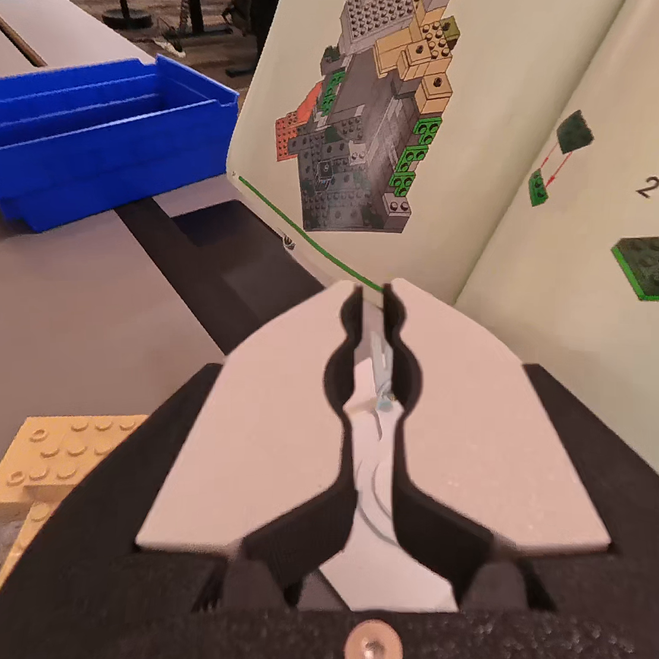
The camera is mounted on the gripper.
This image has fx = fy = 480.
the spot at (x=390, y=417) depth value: 37.2 cm.
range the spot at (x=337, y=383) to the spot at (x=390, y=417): 28.5 cm.
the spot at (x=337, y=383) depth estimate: 9.7 cm.
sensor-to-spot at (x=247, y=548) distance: 6.6 cm.
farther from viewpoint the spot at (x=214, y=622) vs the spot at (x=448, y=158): The spot at (x=448, y=158).
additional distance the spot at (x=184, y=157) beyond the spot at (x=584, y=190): 49.2 cm.
